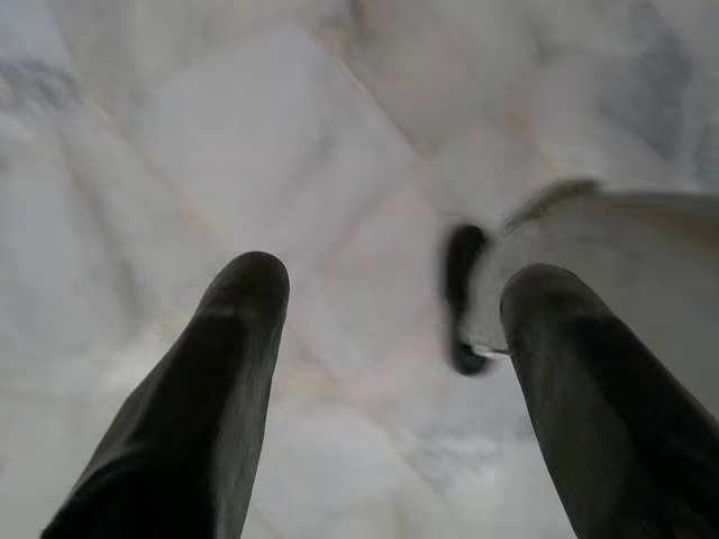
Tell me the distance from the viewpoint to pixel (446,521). 0.64m.
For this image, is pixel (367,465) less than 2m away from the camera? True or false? True.
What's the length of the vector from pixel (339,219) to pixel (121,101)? 0.34m.
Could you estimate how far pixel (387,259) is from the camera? 0.60m.
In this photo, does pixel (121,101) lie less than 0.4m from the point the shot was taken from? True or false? False.
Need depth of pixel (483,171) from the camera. 0.57m.
